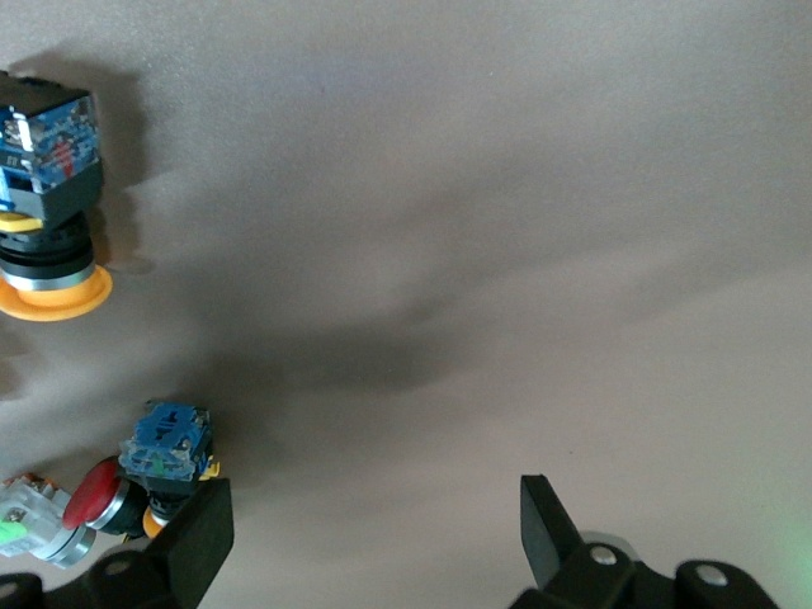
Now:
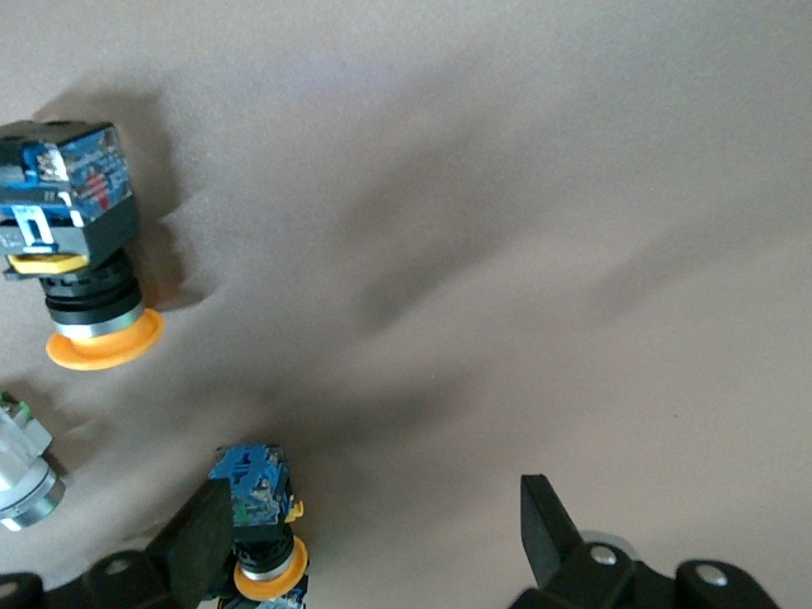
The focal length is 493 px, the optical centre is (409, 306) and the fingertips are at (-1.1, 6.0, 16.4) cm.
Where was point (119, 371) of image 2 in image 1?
[60, 324]
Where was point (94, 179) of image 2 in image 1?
[61, 148]
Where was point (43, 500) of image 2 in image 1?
out of view
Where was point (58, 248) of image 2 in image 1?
[14, 207]
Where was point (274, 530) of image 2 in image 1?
[187, 486]
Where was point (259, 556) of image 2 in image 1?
[169, 505]
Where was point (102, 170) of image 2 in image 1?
[70, 139]
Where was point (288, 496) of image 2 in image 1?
[206, 456]
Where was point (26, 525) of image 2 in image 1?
out of view
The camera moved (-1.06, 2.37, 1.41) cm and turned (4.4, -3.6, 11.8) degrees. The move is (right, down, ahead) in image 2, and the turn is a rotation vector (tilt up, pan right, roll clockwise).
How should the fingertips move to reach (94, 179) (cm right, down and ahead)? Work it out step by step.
Same point in image 1: (61, 148)
Lens distortion: small
Without the rotation = (61, 148) rotated by (-4.4, 3.6, -11.8) degrees = (91, 261)
Disparity in y = 261 − 179 = 82 px
Pixels from centre = 261 − 306 = -45 px
Depth = (focal length × move down − pixels from centre × move ahead) ÷ disparity = (493 × 2.37 − (-45) × 1.41) ÷ 82 = (1168.41 − (-63.45)) ÷ 82 = 1231.86 ÷ 82 = 15.0 cm
Right of the camera = (x − centre x) × depth ÷ focal length = (94 − 409) × 15.0 ÷ 493 = -9.6 cm
Down from the camera = (y − centre y) × depth ÷ focal length = (179 − 306) × 15.0 ÷ 493 = -3.9 cm
From the fingertips = (right, down, depth) − fingertips = (-9.6, -3.9, 15.0) − (-1.1, 6.0, 16.4) = (-8.5, -9.9, -1.4) cm
Between the fingers? no
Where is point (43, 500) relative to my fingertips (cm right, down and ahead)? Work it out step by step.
Same point in image 1: out of view, so can't triangulate
Depth by eye ≈ 23.0 cm
Right of the camera ≈ -17.3 cm
Down from the camera ≈ 9.2 cm
From the fingertips = (right, down, depth) − fingertips = (-17.3, 9.2, 23.0) − (-1.1, 6.0, 16.4) = (-16.2, 3.2, 6.6) cm
Between the fingers? no
